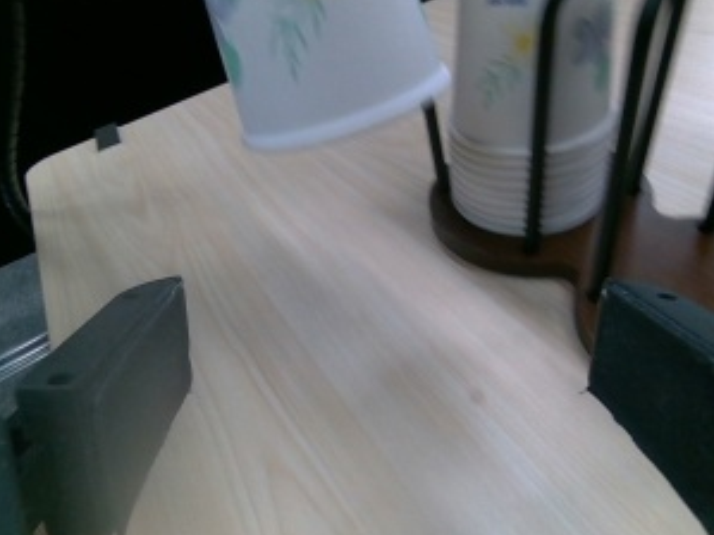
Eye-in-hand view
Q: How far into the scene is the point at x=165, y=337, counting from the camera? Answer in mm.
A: 87 millimetres
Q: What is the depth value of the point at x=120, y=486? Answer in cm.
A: 7.0 centimetres
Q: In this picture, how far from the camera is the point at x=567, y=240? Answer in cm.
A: 23.7 centimetres
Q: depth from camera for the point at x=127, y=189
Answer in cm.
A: 37.2 centimetres
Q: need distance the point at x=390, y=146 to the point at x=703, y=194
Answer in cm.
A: 17.9 centimetres
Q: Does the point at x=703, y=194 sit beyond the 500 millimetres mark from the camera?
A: Nope
